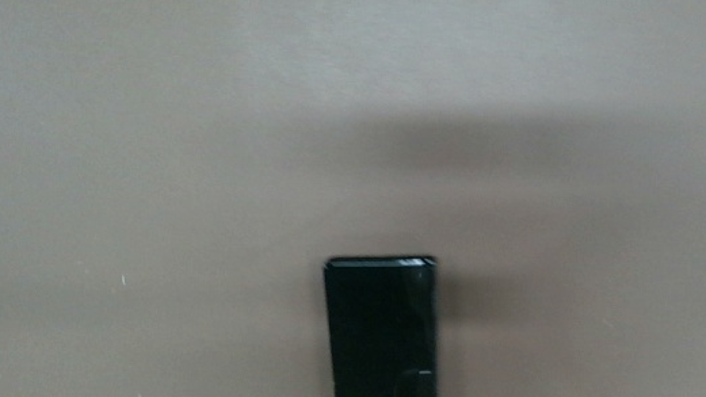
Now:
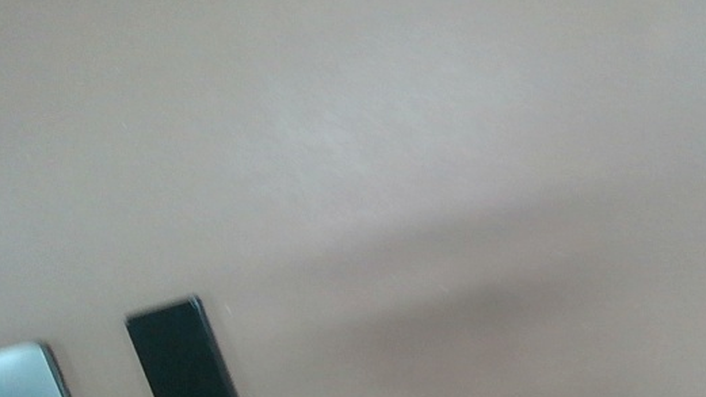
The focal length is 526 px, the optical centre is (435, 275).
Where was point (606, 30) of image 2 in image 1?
out of view
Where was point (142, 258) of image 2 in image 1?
[6, 179]
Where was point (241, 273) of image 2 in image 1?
[149, 236]
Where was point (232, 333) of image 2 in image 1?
[124, 314]
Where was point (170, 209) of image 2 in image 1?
[53, 118]
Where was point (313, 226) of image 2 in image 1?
[263, 198]
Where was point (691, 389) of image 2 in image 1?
out of view
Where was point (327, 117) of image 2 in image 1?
[316, 35]
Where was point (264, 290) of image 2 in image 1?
[178, 269]
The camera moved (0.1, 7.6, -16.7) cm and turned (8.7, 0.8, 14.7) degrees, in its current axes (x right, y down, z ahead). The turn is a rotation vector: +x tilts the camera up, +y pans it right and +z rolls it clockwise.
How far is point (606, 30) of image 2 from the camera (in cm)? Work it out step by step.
Match in image 1: out of view, so can't triangulate
Estimated depth ≈ 47.7 cm
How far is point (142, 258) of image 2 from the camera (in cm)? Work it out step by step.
Match in image 1: (6, 179)
Lens distortion: small
With the camera's turn undone = (6, 179) rotated by (-8.7, -0.8, -14.7) degrees = (-6, 372)
Shift in x = -6 − 142 = -148 px
Pixels from centre = -6 − 435 = -441 px
Depth = (focal length × move right − pixels from centre × move ahead) / shift = (526 × 0.1 − (-441) × (-16.7)) / (-148) = (52.6 − 7364.7) / (-148) = -7312.1 / (-148) = 49.4 cm
